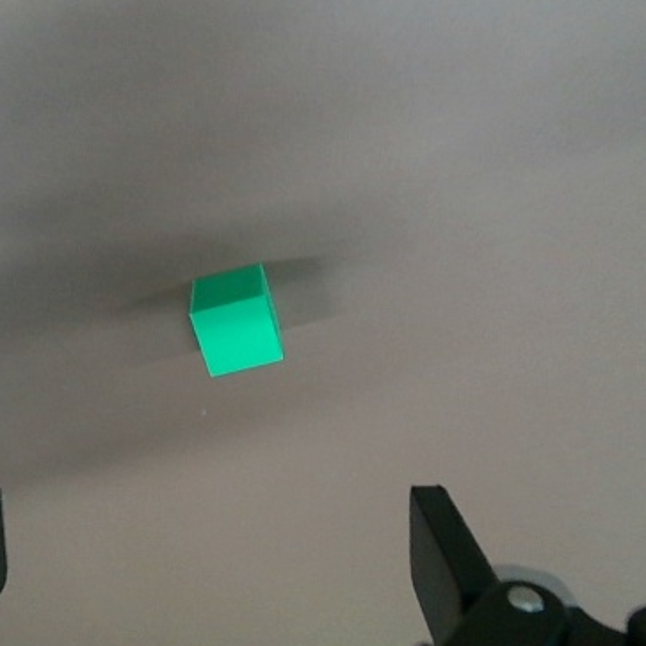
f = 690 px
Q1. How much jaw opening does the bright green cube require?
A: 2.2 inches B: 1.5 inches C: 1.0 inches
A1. B

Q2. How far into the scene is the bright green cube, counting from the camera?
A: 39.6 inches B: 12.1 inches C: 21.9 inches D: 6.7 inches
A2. B

